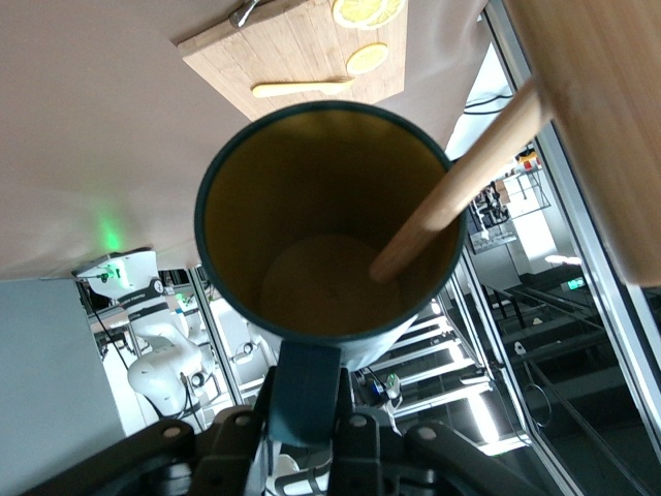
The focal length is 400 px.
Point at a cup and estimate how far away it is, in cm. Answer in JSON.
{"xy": [308, 191], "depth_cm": 17.3}
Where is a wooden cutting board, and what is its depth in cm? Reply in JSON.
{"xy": [290, 41], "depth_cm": 42.9}
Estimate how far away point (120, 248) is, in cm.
106.1
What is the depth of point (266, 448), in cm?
12.5
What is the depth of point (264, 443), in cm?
12.1
